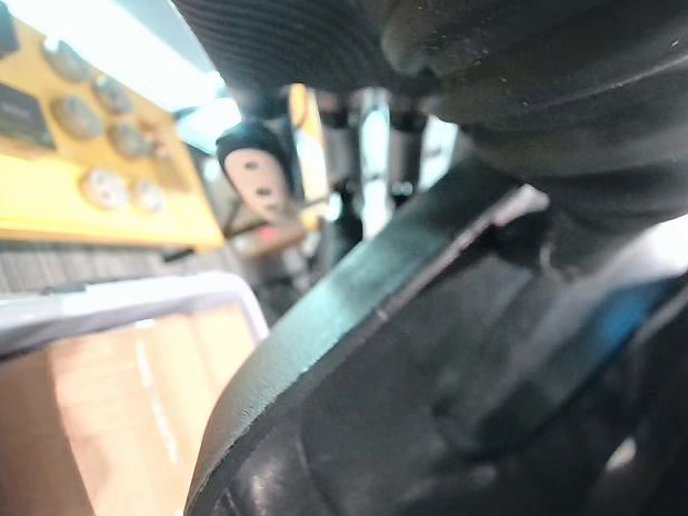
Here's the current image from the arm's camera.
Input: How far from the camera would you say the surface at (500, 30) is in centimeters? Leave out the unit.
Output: 5.3
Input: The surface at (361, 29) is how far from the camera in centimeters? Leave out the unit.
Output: 6.6
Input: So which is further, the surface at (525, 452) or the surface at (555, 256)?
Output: surface at (525, 452)
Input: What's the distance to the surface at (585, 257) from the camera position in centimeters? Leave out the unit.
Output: 9.5
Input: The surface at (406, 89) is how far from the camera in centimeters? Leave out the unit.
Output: 7.8
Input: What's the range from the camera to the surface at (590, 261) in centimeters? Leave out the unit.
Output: 9.6
